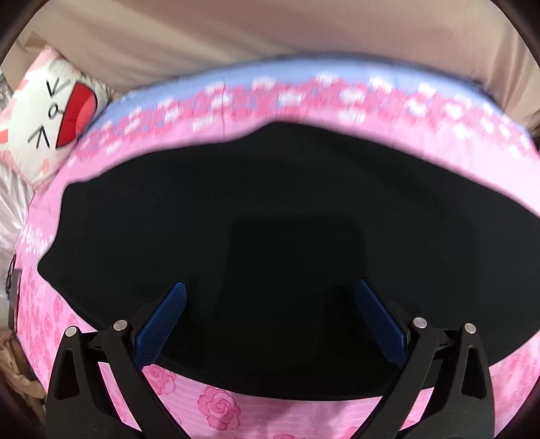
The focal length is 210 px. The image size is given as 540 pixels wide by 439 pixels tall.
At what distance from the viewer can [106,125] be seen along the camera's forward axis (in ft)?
1.117

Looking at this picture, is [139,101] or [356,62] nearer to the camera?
[356,62]

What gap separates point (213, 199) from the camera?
167 mm

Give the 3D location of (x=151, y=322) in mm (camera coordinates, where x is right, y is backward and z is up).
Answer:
(-50, -70, -44)

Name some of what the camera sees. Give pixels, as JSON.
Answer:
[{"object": "white cartoon-face cushion", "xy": [50, 114]}, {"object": "pink rose-print bed sheet", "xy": [219, 408]}]

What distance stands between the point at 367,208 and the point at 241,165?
4.37 inches

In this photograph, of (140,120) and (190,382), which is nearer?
(190,382)

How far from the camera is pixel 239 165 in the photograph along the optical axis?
17.8cm

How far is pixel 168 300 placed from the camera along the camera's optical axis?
90mm

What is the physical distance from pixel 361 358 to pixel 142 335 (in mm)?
119

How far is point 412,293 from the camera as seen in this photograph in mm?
111

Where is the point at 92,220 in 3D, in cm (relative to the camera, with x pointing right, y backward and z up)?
(-21.3, -18.4, 0.0)

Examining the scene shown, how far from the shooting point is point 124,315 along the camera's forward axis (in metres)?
0.129

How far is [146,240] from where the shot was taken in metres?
0.159

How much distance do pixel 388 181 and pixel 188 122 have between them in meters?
0.260

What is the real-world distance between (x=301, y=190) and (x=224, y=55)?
1.103 ft

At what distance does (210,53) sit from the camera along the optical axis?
0.285 meters

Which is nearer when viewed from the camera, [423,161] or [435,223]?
[435,223]
